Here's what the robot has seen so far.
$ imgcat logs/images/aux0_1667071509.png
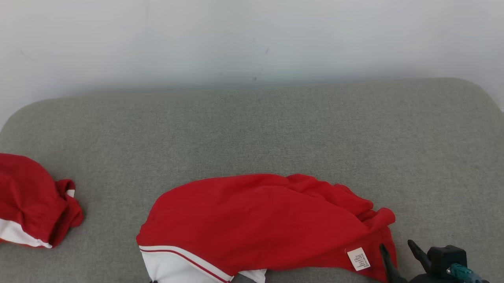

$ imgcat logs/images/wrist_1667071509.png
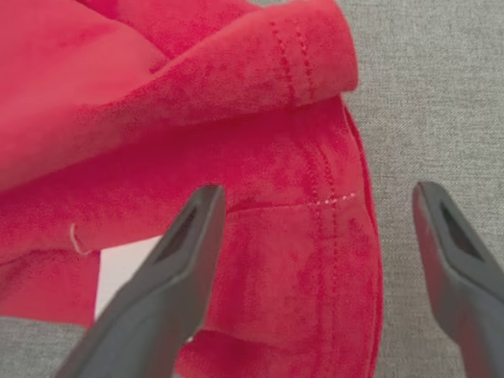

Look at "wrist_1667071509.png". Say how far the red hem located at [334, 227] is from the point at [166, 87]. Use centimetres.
Approximately 6.2 cm.

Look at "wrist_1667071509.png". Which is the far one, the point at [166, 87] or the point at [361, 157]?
The point at [361, 157].

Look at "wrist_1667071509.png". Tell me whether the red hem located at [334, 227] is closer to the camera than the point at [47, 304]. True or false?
True.

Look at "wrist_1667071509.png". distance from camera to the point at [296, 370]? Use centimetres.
Approximately 14.0 cm.

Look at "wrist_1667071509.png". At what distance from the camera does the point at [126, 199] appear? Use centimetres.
Approximately 15.2 cm.

